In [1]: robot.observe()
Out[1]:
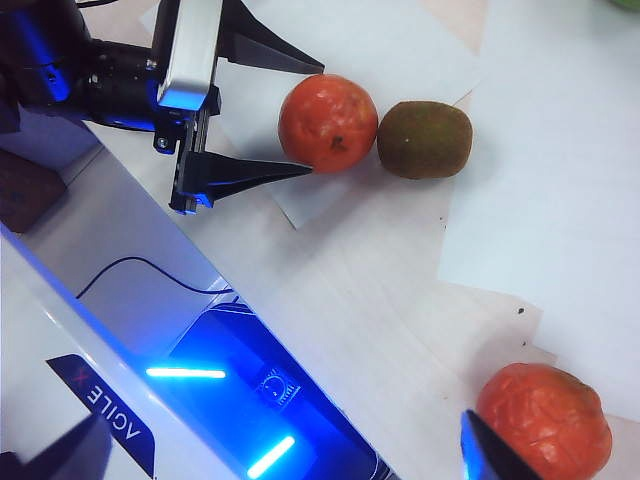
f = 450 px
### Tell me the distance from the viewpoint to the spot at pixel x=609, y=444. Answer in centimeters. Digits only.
26.5

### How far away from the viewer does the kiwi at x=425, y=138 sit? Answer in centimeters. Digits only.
33.4

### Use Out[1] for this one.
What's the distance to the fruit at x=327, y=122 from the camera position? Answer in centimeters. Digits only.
32.6

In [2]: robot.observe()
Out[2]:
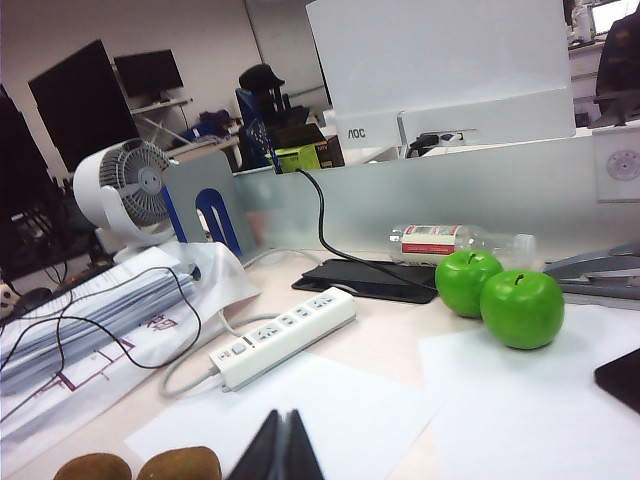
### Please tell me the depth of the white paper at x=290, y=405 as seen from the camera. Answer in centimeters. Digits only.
49.4

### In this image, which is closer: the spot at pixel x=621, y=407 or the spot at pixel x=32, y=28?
spot at pixel x=621, y=407

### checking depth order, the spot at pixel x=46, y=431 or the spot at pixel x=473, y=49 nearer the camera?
spot at pixel x=46, y=431

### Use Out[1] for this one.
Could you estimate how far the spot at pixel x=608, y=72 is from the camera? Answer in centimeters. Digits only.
36.0

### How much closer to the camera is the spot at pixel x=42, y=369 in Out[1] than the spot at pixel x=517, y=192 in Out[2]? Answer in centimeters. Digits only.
19.9

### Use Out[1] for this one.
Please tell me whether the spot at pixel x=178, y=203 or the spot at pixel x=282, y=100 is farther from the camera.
spot at pixel x=282, y=100

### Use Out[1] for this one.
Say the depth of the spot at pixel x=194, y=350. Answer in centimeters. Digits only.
105.4

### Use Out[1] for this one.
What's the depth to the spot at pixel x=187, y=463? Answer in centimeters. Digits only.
37.8

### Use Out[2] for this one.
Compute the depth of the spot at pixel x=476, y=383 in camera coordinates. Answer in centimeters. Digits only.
44.5

